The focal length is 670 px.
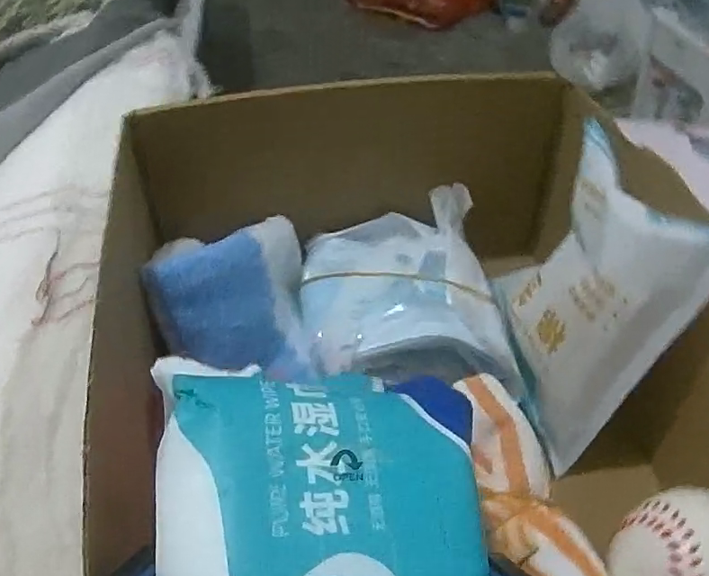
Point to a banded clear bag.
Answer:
(396, 288)

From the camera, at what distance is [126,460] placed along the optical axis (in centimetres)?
17.7

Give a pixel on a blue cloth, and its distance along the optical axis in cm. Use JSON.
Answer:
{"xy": [216, 297], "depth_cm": 26.6}

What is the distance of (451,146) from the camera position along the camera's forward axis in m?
0.329

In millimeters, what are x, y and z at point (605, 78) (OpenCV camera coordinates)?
(644, -559, 1608)

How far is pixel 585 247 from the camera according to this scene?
258mm

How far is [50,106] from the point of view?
1.327 feet

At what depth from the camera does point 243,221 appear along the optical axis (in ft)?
1.087

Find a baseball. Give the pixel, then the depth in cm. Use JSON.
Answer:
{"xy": [684, 544], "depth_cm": 18.7}

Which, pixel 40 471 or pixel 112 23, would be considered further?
pixel 112 23

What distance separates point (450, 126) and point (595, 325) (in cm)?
12.7

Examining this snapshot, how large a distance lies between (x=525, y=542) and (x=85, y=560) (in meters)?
0.143

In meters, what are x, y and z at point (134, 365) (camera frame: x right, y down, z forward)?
(-0.073, 0.024, 0.215)

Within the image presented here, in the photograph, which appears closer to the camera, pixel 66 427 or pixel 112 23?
pixel 66 427

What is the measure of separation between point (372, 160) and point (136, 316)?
5.73 inches

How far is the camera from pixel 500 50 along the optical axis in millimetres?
1853

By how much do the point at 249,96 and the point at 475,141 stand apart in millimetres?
113

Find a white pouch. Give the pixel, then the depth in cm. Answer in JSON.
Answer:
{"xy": [621, 288], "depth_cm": 23.9}

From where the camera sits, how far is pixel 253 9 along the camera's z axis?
7.113ft

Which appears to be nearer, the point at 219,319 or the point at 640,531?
the point at 640,531

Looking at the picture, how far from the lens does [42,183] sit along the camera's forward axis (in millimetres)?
337

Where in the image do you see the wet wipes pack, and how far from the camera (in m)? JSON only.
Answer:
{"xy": [324, 558], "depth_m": 0.114}
